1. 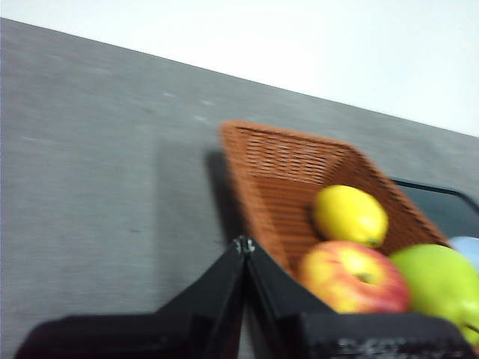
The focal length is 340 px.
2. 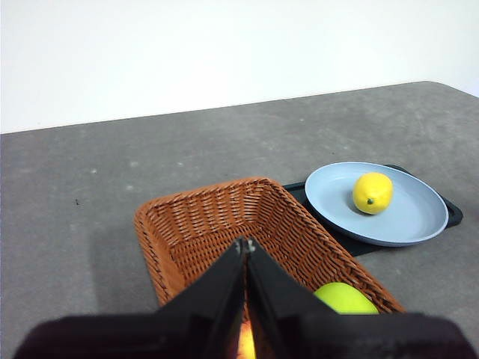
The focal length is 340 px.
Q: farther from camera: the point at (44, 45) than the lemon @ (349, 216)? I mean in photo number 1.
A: Yes
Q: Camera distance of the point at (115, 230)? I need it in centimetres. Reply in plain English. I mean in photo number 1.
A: I'd say 28.2 cm.
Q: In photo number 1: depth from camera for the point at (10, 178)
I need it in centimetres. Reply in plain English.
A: I'd estimate 29.5 cm.
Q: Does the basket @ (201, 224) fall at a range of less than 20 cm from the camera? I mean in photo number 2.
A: No
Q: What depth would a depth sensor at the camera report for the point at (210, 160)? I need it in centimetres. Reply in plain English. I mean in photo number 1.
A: Looks like 42.4 cm.
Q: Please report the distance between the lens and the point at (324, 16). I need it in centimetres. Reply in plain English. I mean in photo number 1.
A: Estimated at 73.5 cm.
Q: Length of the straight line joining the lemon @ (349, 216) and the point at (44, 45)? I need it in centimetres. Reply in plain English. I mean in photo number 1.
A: My estimate is 56.5 cm.
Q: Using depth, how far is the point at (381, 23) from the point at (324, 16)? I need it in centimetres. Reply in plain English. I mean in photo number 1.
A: approx 13.9 cm
